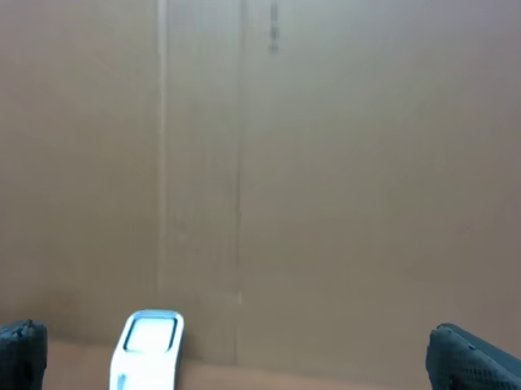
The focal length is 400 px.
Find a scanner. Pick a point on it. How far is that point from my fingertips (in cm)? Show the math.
Where the fingertips would meet: at (238, 342), depth ≈ 9.5 cm
Scanner: at (147, 357), depth ≈ 55.2 cm
Forward = object depth − fingertip depth = 55.2 − 9.5 = 45.7 cm
Right of the fingertips ≈ -12.7 cm
Down from the fingertips ≈ 19.0 cm
Distance = √(forward² + right² + down²) = √(45.7² + (-12.7)² + 19.0²) = 51.1 cm
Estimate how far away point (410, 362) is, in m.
0.591
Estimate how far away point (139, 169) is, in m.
0.685
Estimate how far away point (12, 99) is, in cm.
74.5
